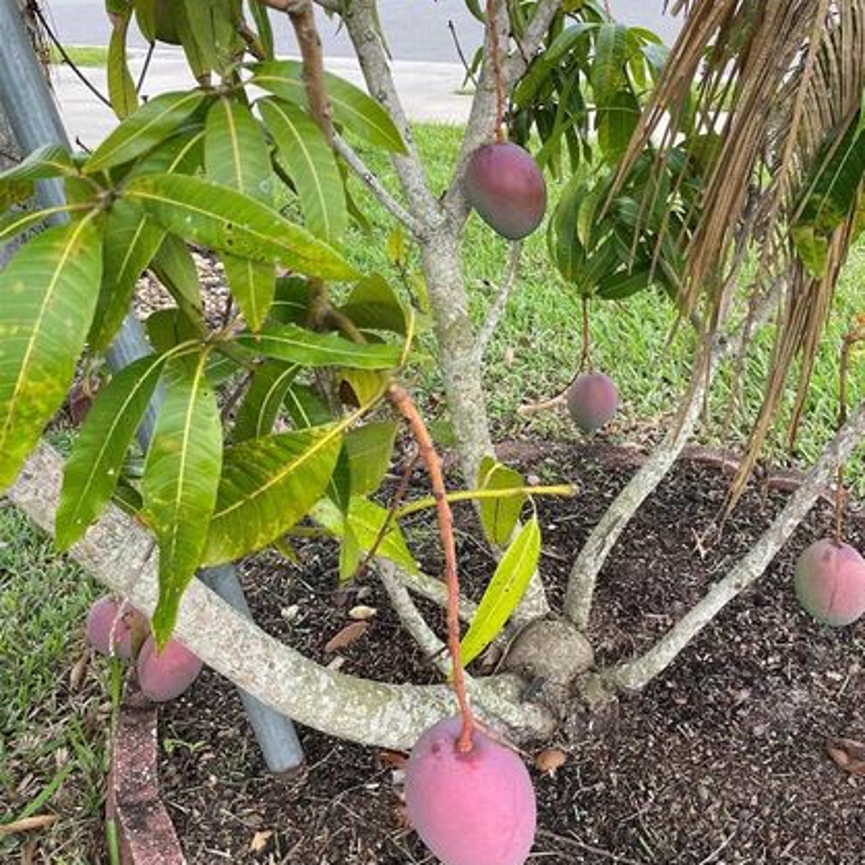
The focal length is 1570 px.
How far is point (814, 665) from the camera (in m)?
1.321
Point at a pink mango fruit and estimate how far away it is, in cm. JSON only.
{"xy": [470, 803], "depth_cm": 103.2}
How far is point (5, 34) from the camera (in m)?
1.090
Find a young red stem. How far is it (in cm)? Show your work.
Pixel: (450, 553)
Edge pixels: (396, 383), (470, 748)
Size in pixels = sqrt((470 - 396)**2 + (748 - 383)**2) = 372 px
Physical size ~ 23.3 cm
Distance from the camera = focal length * physical size / size in pixels = 1570 * 23.3 / 372 = 98.3 cm
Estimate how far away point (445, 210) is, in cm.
122.9
